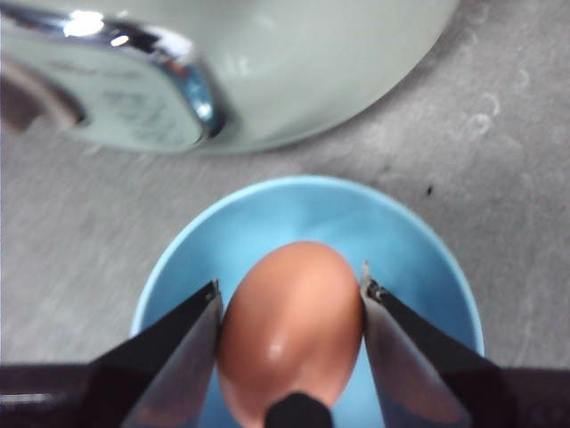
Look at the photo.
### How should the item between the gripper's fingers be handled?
Gently, with a light grip

### Is the egg at pixel column 292, row 325 more distant from the camera than 7 cm?
yes

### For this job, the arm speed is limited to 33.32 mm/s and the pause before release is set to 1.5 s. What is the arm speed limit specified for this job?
The arm speed limit is 33.32 mm/s.

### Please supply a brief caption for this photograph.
A gripper holding a brown egg

### Estimate the camera's range to the point at column 245, row 347. [cm] No need to be exact.
10 cm

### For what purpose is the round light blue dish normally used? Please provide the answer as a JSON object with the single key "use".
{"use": "holding food"}

### What's the depth to the point at column 44, row 283 in cm? No need to be exact.
20 cm

### Where along the depth axis is the point at column 394, row 321, counting from the camera in cm? No need to be exact.
10 cm

